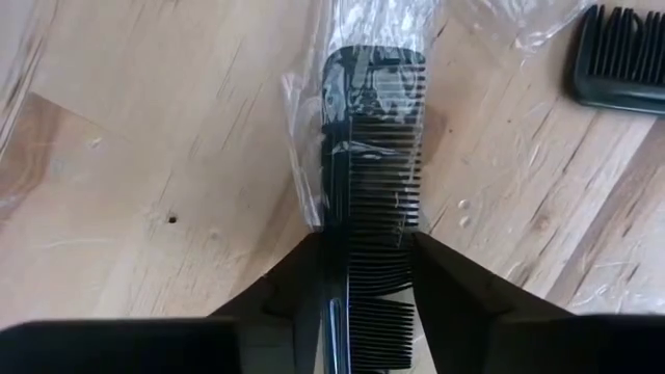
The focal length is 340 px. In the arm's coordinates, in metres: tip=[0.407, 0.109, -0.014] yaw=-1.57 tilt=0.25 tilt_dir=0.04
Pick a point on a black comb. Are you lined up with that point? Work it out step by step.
Black comb: pixel (371, 208)
Spot straight below the gripper: (371, 244)
Gap right in the image ≈ -0.002 m
Gap up in the image ≈ 0.014 m
Image right, in the arm's axes = (cos(yaw), sin(yaw)) = (cos(-1.57), sin(-1.57)) = (0.001, -1.000)
Image up, in the arm's axes = (-sin(yaw), cos(yaw)) = (1.000, 0.001)
Move = gap right * image right + gap up * image up = -0.002 * (0.001, -1.000) + 0.014 * (1.000, 0.001) = (0.014, 0.002) m
Goal = tip + move = (0.407, 0.109) + (0.014, 0.002) = (0.421, 0.111) m
Length of the move = sqrt(0.014^2 + 0.002^2) = 0.014 m
Lined up (within 0.02 m)? 0.014 < 0.02, so yes
